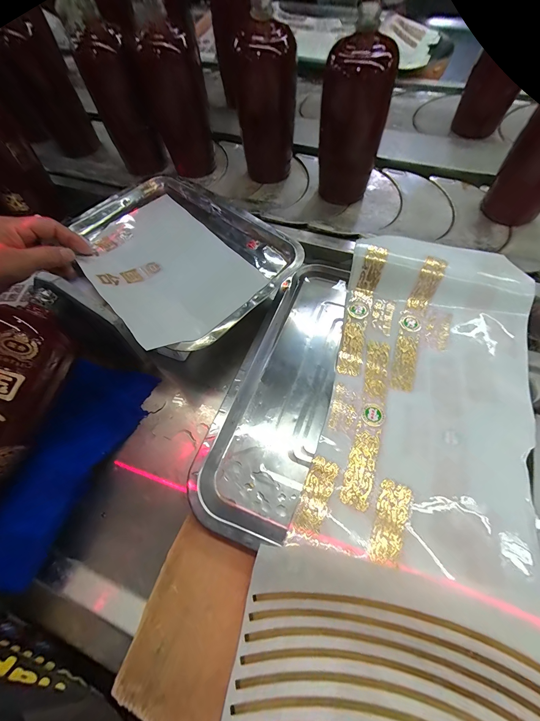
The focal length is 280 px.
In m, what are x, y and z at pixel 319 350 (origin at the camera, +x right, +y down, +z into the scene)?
(0.062, -0.012, 0.345)

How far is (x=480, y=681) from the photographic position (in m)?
0.201

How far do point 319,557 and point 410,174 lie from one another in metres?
0.552

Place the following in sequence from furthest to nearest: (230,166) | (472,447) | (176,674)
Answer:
(230,166)
(472,447)
(176,674)

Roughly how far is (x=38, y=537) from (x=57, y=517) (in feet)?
0.054

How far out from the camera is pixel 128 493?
277 mm

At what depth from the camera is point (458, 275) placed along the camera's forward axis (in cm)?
35.1

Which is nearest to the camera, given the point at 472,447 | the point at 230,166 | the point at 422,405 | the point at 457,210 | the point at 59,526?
the point at 59,526

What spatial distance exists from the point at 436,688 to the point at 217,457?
0.234m

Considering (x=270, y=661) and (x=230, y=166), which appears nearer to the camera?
(x=270, y=661)

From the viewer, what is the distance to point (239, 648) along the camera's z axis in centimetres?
21.4

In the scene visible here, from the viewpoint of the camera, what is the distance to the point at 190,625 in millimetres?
221

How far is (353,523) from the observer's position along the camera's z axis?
25.0cm

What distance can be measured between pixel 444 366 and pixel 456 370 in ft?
0.043

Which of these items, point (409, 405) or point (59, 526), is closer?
point (59, 526)

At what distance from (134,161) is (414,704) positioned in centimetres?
74.8

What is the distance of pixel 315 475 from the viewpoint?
0.905ft

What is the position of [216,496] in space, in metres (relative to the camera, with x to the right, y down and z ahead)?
(-0.049, 0.124, 0.255)

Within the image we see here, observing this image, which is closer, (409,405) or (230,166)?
(409,405)

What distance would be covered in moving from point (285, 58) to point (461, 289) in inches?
14.41

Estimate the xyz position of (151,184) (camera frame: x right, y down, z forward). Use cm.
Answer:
(-18.0, -26.7, 42.5)

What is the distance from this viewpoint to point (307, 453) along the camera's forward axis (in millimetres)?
287

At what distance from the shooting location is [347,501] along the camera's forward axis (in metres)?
0.262
